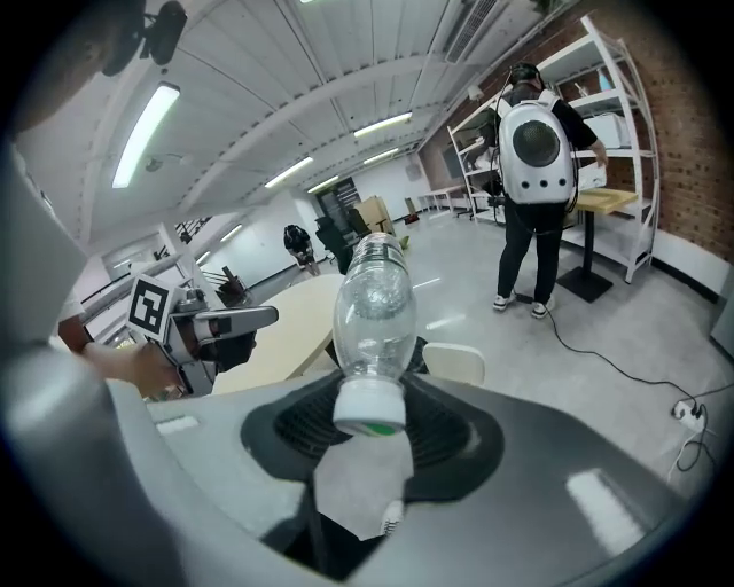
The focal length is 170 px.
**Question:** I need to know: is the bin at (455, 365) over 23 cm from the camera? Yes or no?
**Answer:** yes

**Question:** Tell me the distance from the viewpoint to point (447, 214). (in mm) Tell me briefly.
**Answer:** In camera coordinates, point (447, 214) has a depth of 4389 mm.

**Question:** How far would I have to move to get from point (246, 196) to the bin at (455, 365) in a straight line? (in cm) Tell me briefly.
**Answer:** A straight line from point (246, 196) to the bin at (455, 365) would be 540.6 cm long.

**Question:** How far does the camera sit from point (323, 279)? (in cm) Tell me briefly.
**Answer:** The depth of point (323, 279) is 100.0 cm.

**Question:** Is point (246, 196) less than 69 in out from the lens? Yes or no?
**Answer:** no

